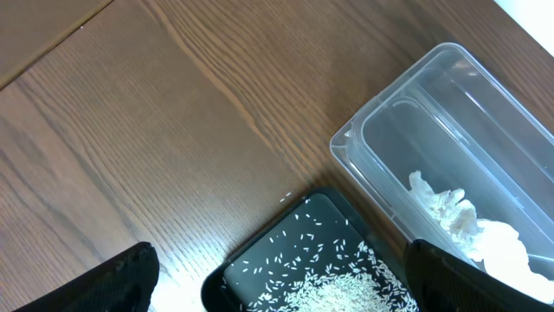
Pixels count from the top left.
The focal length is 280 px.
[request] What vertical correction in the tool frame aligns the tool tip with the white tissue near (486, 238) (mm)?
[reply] It's 137 millimetres down in the gripper's frame.
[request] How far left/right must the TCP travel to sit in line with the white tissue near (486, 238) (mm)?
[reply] Maybe 222 millimetres right.
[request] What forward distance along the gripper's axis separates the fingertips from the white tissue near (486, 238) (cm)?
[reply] The white tissue near (486, 238): 15.9 centimetres.
